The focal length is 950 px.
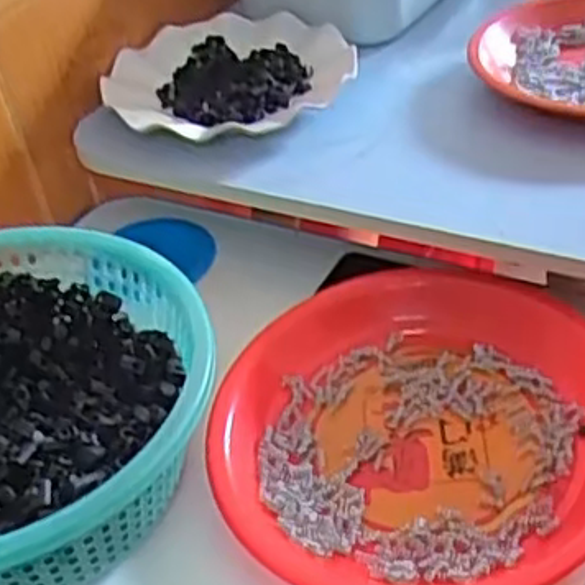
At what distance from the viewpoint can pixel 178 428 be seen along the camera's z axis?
47.4cm

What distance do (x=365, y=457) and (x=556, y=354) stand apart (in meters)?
0.127

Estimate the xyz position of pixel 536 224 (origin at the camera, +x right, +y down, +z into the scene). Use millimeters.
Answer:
(154, -43, 601)

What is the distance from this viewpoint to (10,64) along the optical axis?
0.694 meters

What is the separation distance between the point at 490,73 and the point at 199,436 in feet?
1.225

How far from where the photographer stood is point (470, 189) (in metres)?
0.609

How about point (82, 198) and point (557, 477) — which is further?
point (82, 198)

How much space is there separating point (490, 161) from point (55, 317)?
296 millimetres

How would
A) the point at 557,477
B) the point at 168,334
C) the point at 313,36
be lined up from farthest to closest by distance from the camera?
the point at 313,36 > the point at 168,334 > the point at 557,477

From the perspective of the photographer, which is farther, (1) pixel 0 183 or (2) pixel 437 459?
(1) pixel 0 183

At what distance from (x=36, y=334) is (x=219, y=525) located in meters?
0.184

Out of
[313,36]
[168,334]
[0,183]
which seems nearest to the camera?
[168,334]

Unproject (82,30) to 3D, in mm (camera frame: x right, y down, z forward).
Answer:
(-161, -200, 756)

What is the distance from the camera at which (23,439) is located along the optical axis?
0.494 m

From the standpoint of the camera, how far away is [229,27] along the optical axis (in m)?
0.821

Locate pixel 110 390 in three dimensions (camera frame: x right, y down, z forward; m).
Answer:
(-0.105, 0.057, 0.551)

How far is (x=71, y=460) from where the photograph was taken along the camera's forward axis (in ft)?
1.528

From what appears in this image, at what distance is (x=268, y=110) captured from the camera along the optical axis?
713mm

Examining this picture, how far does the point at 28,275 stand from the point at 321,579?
274 millimetres

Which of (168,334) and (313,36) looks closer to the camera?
(168,334)

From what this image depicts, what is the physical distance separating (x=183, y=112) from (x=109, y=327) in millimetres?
218

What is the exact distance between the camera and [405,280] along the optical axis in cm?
59.4

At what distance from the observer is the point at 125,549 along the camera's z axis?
48.9cm
